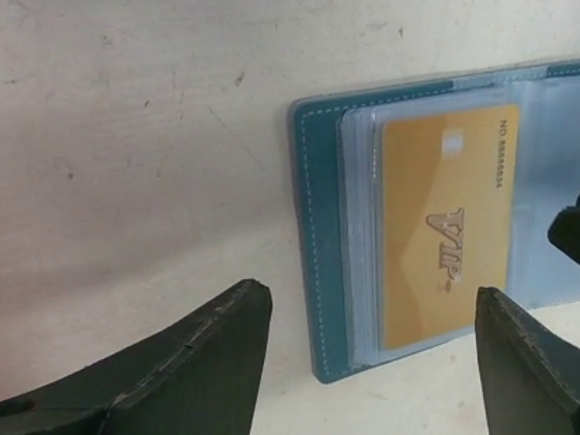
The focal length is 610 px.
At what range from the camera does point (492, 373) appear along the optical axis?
11.5cm

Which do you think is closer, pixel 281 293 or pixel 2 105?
pixel 2 105

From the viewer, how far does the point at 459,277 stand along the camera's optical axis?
227 mm

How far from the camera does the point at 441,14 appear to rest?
19.5cm

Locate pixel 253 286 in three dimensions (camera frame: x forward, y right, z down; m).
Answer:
(0.142, -0.008, 0.016)

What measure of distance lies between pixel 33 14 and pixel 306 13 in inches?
2.78

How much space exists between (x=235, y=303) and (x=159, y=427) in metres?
0.043

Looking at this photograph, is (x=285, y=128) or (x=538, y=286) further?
(x=538, y=286)

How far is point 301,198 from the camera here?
19.8cm

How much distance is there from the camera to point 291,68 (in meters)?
0.183

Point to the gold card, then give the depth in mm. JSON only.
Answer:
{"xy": [447, 228], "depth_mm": 218}

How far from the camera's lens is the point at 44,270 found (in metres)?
0.177

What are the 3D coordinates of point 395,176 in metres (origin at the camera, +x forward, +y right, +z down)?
(0.206, 0.037, -0.014)

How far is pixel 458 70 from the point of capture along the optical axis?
20.5 cm

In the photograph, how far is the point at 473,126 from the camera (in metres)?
0.209

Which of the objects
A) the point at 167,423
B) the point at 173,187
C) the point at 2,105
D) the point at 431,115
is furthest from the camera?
the point at 431,115

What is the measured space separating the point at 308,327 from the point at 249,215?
0.163 feet

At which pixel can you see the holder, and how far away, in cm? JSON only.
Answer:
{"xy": [325, 235], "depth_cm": 20.6}

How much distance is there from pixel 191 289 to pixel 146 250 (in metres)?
0.019
